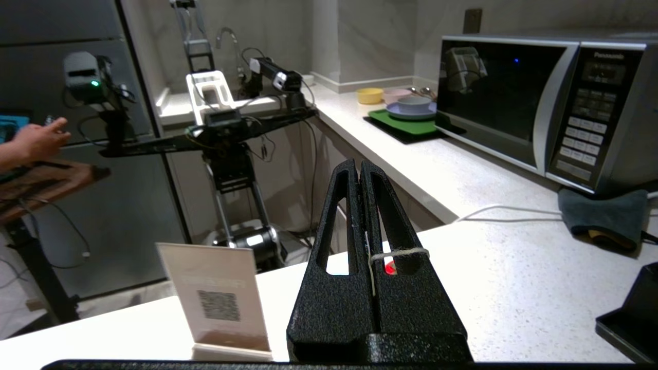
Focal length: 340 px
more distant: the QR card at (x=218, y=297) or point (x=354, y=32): point (x=354, y=32)
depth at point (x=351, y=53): 152.4 centimetres
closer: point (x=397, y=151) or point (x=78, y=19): point (x=397, y=151)
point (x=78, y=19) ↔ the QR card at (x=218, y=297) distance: 142.6 centimetres
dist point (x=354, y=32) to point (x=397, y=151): 82.0 centimetres
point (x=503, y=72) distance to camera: 70.6 centimetres
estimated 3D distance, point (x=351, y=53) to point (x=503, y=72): 93.8 centimetres
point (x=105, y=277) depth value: 166.7 centimetres
